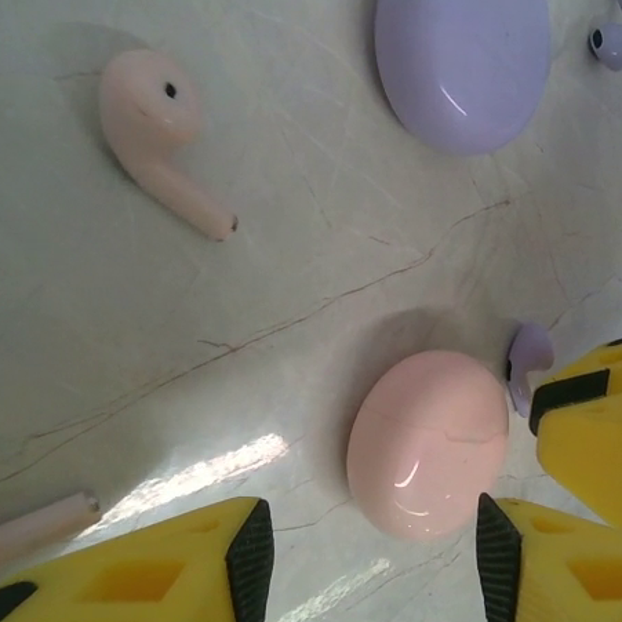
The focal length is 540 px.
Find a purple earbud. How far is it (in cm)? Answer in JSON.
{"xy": [528, 363], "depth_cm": 17.2}
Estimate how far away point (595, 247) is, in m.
0.20
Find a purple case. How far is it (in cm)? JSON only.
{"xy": [462, 57], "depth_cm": 11.3}
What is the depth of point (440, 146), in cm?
12.5
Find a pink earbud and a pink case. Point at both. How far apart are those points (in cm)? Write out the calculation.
Pink earbud: pixel (159, 134), depth ≈ 8.4 cm
Pink case: pixel (429, 440), depth ≈ 12.5 cm
Offset in the image plane ≈ 7.3 cm
Depth offset = 12.5 - 8.4 = 4.1 cm
Distance = √(offset in the image plane² + depth offset²) = √(7.3² + 4.1²) = 8.4 cm
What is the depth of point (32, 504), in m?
0.09
